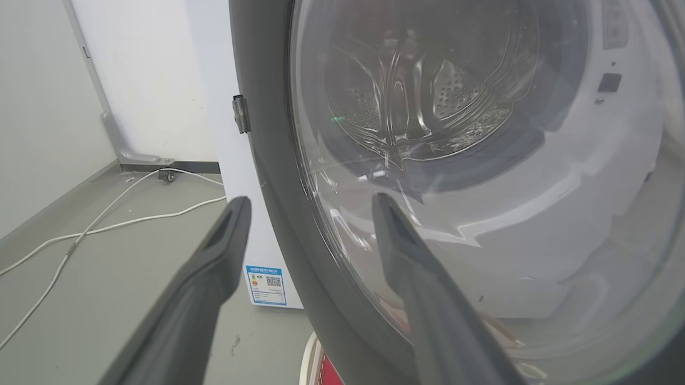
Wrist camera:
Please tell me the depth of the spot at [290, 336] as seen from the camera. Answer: 24.1 in
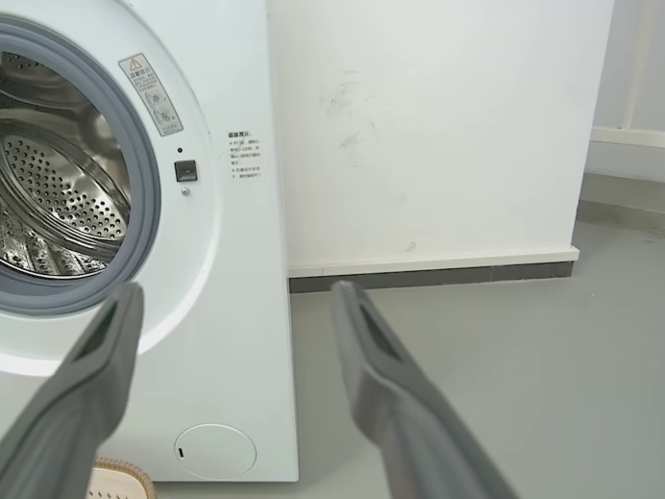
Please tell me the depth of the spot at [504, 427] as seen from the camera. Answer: 32.4 in
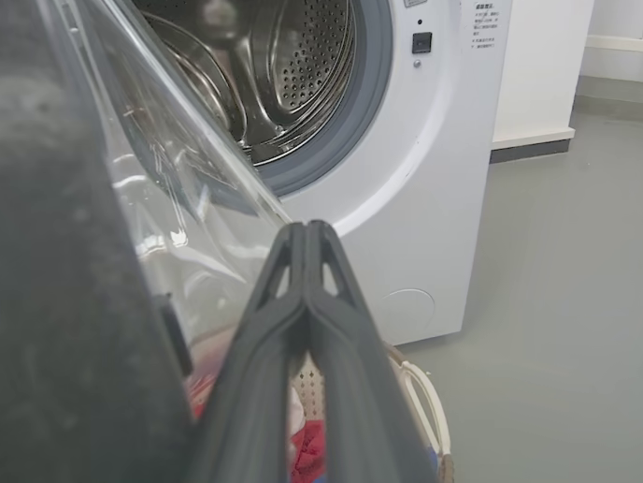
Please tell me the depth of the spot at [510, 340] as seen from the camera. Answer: 30.6 in
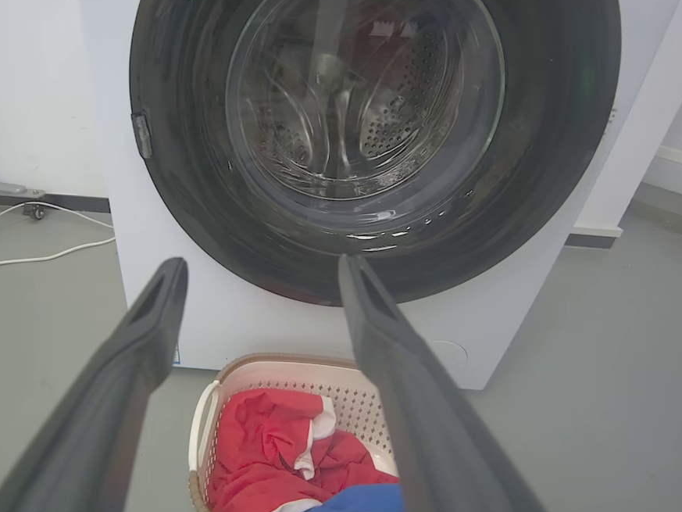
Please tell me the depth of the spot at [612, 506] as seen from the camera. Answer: 24.5 in
